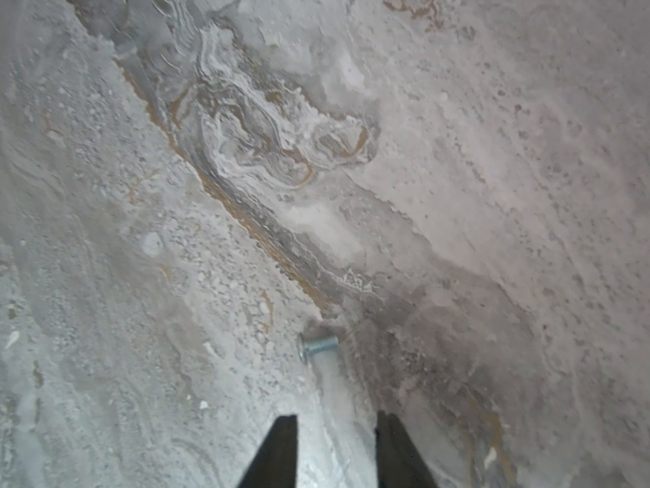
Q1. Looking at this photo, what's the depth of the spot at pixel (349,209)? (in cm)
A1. 13.7cm or so.

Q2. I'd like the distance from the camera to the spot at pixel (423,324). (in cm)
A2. That's 12.4cm.

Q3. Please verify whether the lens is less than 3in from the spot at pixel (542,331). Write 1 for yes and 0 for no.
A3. 0

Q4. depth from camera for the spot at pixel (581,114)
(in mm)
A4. It's roughly 118mm from the lens.

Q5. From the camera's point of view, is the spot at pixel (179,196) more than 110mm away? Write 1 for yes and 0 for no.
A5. 1

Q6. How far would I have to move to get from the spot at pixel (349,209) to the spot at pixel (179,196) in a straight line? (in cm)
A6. Around 8.0cm, point to point.

